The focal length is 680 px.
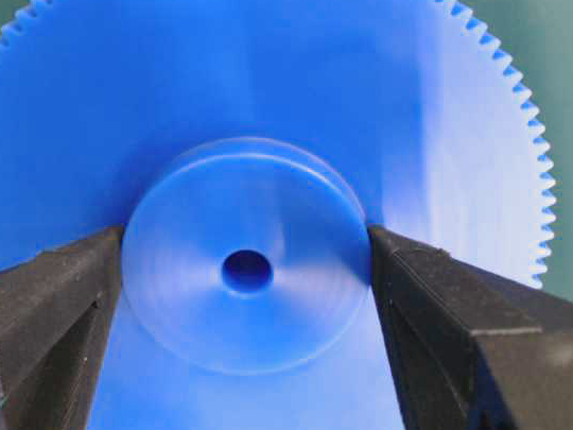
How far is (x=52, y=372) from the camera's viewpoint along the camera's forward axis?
130 millimetres

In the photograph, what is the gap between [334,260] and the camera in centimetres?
16.3

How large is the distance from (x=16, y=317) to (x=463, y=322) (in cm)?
6.8

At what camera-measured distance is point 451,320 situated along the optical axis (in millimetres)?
108

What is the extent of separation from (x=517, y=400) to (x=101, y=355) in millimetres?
91

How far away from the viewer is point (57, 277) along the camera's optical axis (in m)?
0.121

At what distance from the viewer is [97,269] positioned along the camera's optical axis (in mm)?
139

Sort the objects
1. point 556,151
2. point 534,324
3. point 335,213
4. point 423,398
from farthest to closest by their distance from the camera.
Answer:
point 556,151 → point 335,213 → point 423,398 → point 534,324

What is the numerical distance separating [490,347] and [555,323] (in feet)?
0.041

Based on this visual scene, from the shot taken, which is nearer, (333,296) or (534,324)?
(534,324)

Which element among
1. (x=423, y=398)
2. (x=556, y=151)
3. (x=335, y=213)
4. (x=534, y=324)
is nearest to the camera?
(x=534, y=324)

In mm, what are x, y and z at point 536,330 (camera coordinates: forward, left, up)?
(98, -36, -17)

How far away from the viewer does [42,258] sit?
133mm

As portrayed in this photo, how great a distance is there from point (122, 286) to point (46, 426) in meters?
0.045

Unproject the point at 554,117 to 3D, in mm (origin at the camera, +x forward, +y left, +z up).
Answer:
(222, -87, 32)

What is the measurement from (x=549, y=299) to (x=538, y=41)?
133mm

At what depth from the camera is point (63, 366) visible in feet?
0.432

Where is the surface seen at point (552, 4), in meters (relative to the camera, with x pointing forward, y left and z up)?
(0.218, -0.085, 0.067)

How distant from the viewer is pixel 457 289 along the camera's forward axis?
0.385ft

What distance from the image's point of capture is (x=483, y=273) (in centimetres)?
12.7

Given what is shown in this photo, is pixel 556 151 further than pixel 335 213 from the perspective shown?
Yes
